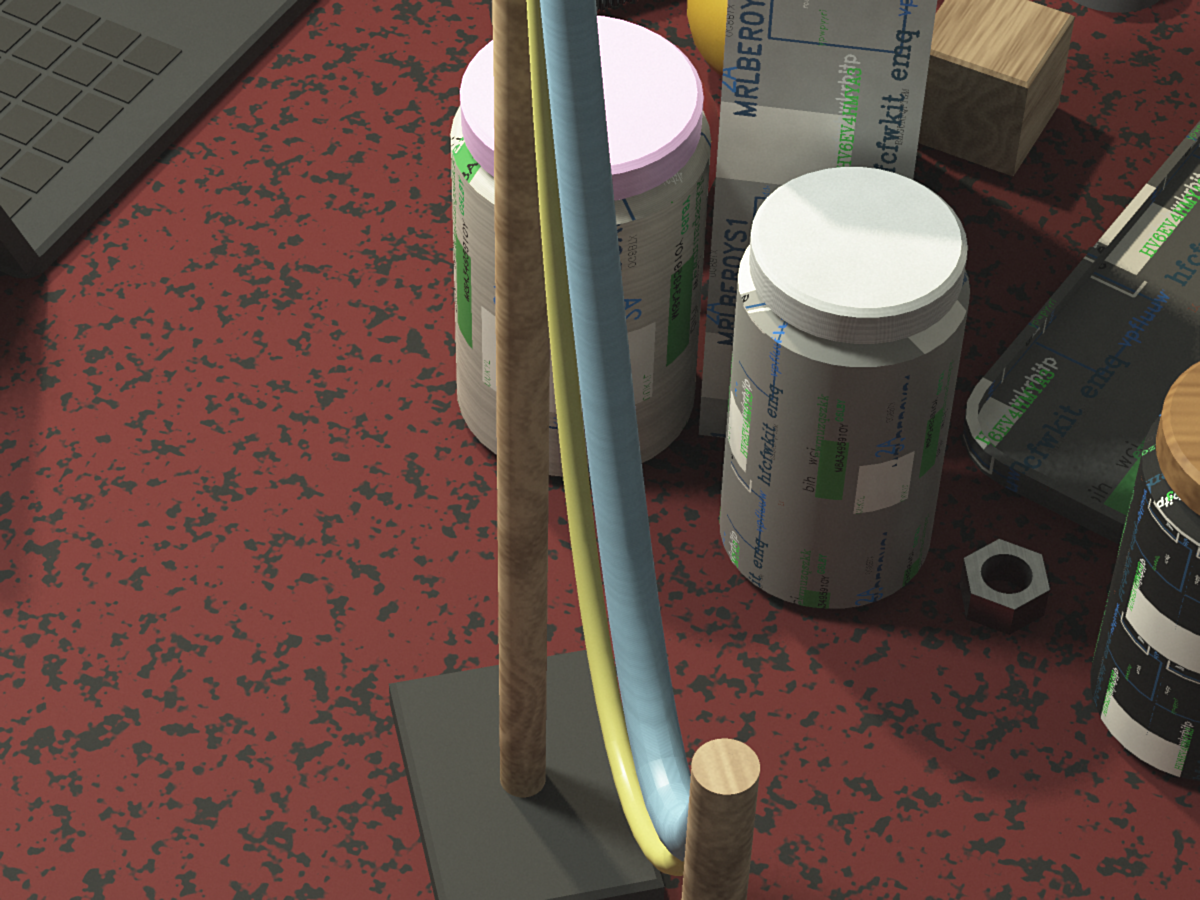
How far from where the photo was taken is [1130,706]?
896 millimetres

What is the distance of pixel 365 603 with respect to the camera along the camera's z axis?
3.113 feet

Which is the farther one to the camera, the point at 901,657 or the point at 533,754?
the point at 901,657

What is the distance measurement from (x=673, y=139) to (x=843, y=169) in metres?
0.05

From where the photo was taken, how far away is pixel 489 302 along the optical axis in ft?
3.06

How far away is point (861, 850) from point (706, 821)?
1.063ft

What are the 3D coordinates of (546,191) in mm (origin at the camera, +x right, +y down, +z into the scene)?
(-12, -59, 661)

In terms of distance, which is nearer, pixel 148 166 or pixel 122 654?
pixel 122 654

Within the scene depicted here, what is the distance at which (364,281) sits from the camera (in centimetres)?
104.8

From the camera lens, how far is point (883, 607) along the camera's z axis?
3.124 ft

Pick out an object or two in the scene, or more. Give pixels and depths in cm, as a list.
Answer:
- jar (842,385): 86.6 cm
- block (993,79): 106.3 cm

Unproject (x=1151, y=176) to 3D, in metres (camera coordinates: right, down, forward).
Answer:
(0.207, -0.103, 1.094)

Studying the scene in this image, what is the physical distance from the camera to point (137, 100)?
109.3cm

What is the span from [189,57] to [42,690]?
0.964ft

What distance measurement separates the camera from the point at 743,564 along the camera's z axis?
0.95 meters

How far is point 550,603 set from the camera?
95.0cm

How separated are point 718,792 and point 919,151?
0.57m
